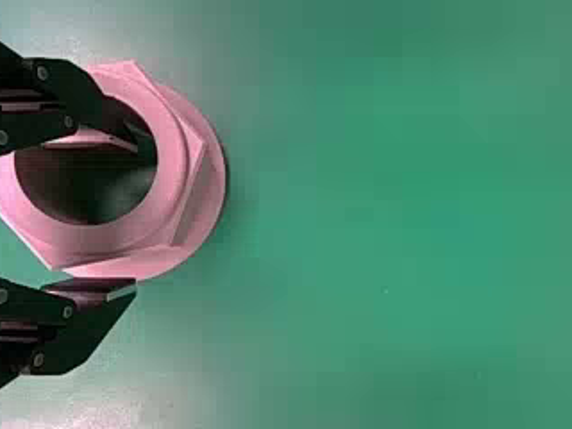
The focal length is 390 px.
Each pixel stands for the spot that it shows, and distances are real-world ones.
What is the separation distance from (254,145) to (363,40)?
0.290 feet

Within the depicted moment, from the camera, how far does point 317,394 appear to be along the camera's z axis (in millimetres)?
224

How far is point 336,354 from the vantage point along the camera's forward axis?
0.225 m

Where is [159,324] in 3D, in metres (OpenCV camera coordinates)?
(-0.073, 0.064, 0.227)

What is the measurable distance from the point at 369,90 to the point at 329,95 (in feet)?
0.076

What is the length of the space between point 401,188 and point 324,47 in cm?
9.4

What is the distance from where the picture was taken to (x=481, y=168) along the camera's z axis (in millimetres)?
227

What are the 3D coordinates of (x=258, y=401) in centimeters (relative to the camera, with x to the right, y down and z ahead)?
(-1.6, 11.0, 22.5)

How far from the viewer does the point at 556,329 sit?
0.230 meters

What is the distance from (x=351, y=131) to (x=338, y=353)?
0.430 feet

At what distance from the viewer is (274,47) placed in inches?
8.91

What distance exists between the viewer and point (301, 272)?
0.748 ft

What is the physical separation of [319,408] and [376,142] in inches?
6.37

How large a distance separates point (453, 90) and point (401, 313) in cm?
13.7

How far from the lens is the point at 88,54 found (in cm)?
22.6

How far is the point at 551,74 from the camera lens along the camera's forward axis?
23.4cm

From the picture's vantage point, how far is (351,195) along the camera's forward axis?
0.753ft

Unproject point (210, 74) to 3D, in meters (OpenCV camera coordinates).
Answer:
(-0.044, -0.082, 0.227)
